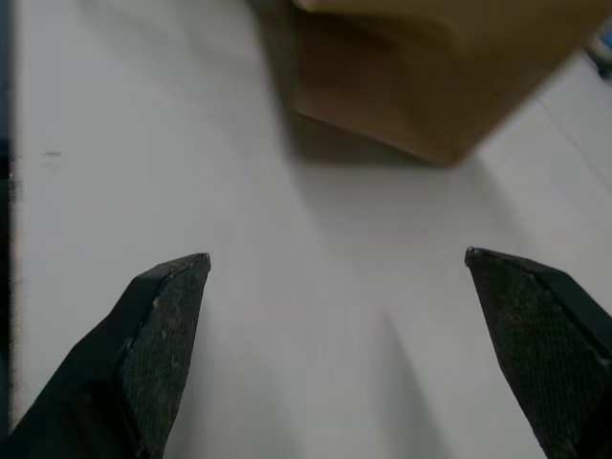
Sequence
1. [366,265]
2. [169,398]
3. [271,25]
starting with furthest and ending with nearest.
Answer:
1. [271,25]
2. [366,265]
3. [169,398]

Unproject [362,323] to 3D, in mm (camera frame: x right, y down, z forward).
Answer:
(23, 36, 140)

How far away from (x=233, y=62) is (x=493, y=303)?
16.3 centimetres

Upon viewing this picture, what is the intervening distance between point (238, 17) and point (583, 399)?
22.6 cm

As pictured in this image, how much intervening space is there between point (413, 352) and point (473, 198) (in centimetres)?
10.8

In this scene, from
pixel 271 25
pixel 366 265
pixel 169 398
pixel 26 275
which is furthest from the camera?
pixel 271 25

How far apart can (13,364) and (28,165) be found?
0.064m

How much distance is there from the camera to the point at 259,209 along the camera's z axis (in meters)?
0.149

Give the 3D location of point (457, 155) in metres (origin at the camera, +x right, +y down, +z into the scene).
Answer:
(0.089, -0.041, 0.214)

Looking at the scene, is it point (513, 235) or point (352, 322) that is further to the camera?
point (513, 235)

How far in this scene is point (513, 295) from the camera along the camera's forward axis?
8.2cm

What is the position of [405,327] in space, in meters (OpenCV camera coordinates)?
(0.040, 0.038, 0.145)

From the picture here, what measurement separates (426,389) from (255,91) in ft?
0.492

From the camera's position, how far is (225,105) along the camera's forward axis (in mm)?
171

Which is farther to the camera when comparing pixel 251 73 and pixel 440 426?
pixel 251 73

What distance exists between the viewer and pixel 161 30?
0.182m

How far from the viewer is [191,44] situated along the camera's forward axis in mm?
184

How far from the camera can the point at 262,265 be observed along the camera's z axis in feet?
0.445

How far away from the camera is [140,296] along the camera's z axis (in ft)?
0.232

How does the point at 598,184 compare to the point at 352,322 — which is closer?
the point at 352,322

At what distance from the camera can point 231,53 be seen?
193 millimetres

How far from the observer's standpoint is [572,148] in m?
0.309

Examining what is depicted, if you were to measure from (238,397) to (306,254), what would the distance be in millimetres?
58
